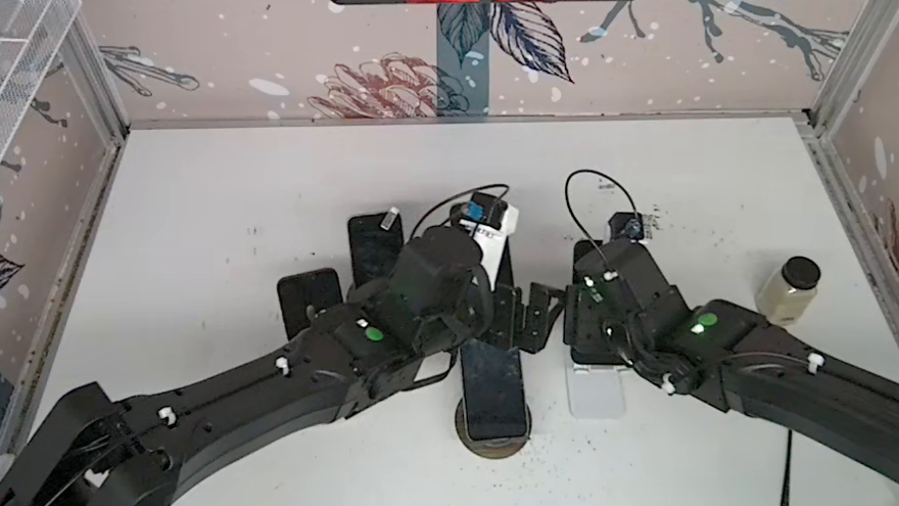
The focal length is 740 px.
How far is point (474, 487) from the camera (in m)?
0.860
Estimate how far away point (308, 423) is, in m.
0.556
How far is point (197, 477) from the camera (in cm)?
47.8
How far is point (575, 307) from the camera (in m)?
0.797
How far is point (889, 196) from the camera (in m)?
1.114
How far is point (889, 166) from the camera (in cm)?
111.0
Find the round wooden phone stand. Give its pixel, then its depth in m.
(494, 449), 0.876 m
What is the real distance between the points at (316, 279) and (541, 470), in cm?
34.5
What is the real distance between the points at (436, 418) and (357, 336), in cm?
34.4
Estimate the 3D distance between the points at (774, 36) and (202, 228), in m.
0.929
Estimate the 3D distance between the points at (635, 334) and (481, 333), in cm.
14.5
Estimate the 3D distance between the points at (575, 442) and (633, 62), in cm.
61.9
